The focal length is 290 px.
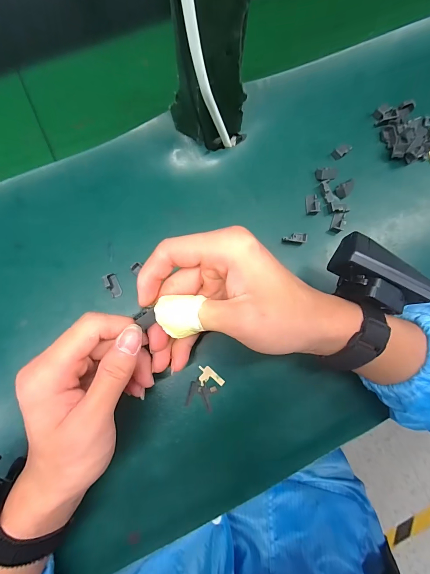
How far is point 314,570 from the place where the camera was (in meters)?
0.333

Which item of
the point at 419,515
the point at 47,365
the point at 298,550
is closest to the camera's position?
the point at 47,365

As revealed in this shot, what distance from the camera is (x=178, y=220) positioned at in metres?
0.296

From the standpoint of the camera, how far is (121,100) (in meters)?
0.327

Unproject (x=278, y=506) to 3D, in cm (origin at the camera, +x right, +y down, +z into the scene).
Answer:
(8.6, 29.7, 39.7)

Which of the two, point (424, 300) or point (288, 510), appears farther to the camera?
point (288, 510)

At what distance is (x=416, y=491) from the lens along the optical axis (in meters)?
0.931

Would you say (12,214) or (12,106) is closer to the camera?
(12,214)

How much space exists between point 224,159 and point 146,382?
227 mm

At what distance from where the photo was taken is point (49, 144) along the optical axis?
0.308 meters

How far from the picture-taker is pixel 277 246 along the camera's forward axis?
0.296 metres

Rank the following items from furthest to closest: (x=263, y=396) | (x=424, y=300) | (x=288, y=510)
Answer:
(x=288, y=510), (x=263, y=396), (x=424, y=300)

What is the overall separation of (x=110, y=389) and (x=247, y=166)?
0.244 meters

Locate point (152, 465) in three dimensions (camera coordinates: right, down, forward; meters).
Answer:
(-0.055, 0.156, 0.257)

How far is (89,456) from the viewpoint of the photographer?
0.173 meters

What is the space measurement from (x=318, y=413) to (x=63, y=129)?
0.387 metres

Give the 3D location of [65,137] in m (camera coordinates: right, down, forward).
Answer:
(-0.160, -0.161, 0.312)

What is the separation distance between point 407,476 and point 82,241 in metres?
1.186

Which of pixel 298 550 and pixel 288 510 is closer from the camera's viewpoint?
pixel 298 550

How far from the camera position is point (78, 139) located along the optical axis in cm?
31.6

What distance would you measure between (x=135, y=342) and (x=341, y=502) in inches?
15.83

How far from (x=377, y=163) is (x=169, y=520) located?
0.396 m

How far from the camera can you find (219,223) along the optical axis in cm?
29.6
